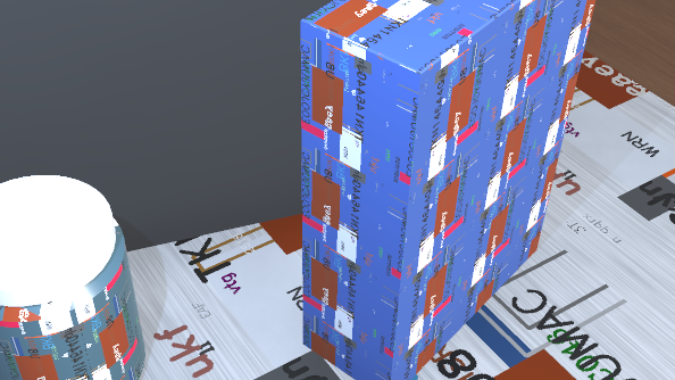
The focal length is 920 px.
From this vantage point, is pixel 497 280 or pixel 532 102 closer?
pixel 532 102

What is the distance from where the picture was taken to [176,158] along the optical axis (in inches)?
21.67

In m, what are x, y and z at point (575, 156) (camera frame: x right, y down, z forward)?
(0.168, -0.024, 0.666)

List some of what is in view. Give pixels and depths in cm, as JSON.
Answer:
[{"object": "box", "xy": [435, 137], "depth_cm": 39.7}, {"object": "jar", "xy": [47, 298], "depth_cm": 42.0}]

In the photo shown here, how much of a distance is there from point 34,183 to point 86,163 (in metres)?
0.068

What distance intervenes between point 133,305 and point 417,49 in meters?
0.212

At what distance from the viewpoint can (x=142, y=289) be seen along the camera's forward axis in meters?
0.561

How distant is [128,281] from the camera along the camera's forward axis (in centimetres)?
46.9

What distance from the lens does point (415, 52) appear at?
1.216 feet

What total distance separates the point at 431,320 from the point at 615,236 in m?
0.173

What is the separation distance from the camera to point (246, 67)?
1.724 feet

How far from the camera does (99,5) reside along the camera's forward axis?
47.0cm

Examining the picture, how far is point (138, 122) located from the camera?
1.719 ft

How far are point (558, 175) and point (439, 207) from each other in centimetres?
23.9

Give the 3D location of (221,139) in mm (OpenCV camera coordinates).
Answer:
(-70, -30, 552)

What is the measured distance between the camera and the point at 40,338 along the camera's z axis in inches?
16.95
